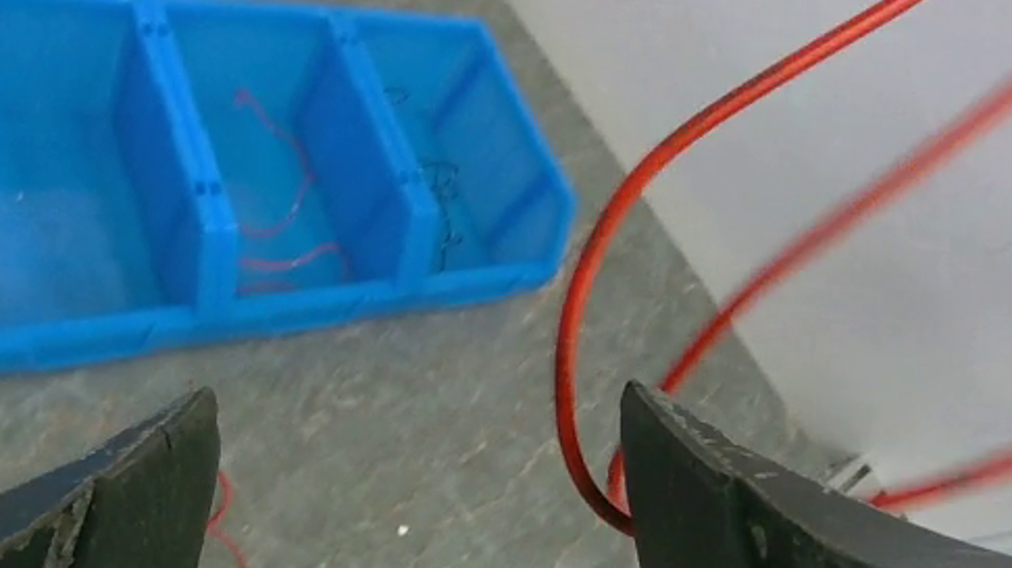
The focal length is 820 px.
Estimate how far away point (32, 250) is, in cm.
55.4
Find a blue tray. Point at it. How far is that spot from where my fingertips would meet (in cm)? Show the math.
Where the fingertips would meet: at (416, 413), depth ≈ 14.9 cm
Blue tray: at (163, 169), depth ≈ 54.5 cm
Ahead = object depth - fingertip depth = 54.5 - 14.9 = 39.6 cm
Right of the fingertips ≈ -17.5 cm
Down from the fingertips ≈ -11.1 cm
Straight-line distance = √(ahead² + right² + down²) = √(39.6² + (-17.5)² + (-11.1)²) = 44.7 cm
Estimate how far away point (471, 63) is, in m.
0.740
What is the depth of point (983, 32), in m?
0.665
